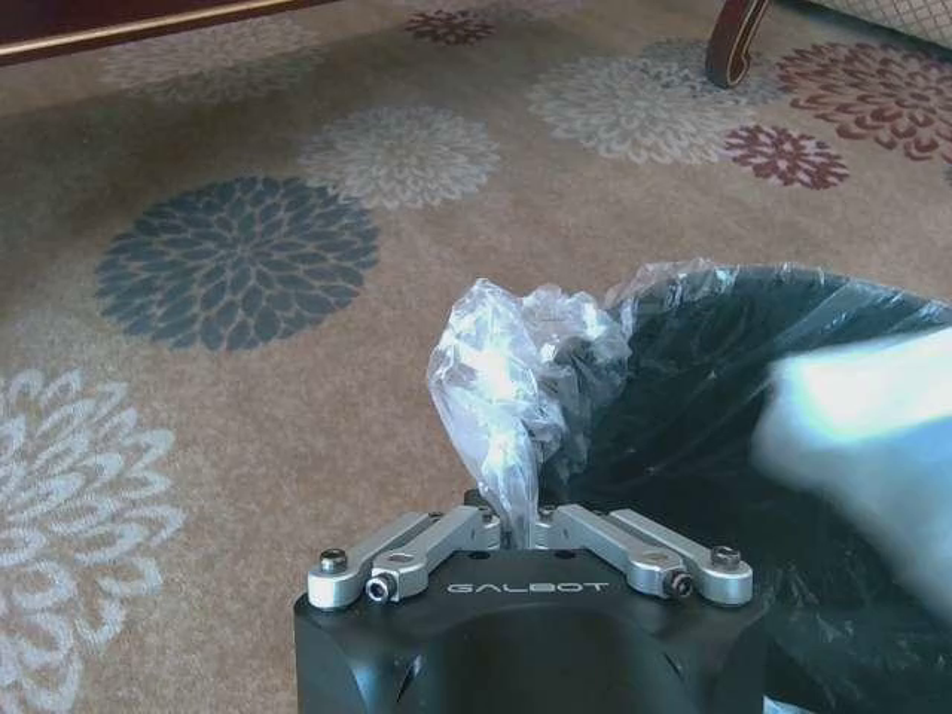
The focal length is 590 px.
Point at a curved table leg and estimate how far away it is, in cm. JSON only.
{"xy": [735, 40], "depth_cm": 112.9}
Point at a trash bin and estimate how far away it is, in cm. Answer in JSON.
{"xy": [708, 305], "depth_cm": 22.4}
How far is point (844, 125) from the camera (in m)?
1.132
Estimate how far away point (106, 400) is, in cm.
64.0
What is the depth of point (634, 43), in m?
1.351
